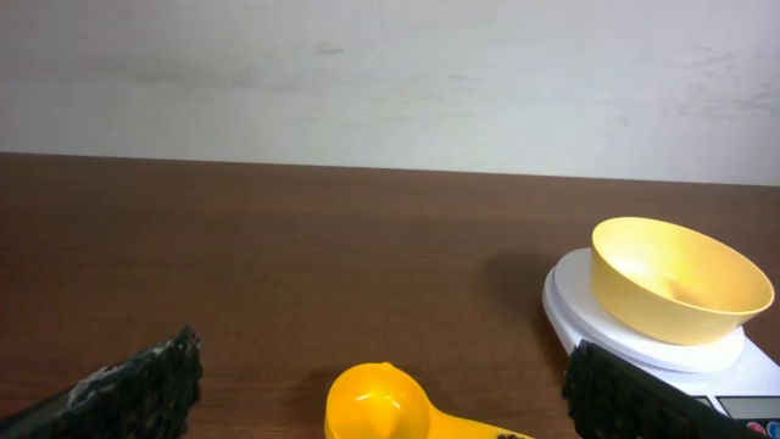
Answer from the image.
In the gripper's camera frame, the direction toward the scale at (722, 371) is down.
From the end effector fingertips to the bowl at (675, 284) it is 0.351 meters.
Along the gripper's pointing direction, the scale lies ahead of the fingertips by 0.139 meters.
For alignment with the scale, the direction of travel is right.
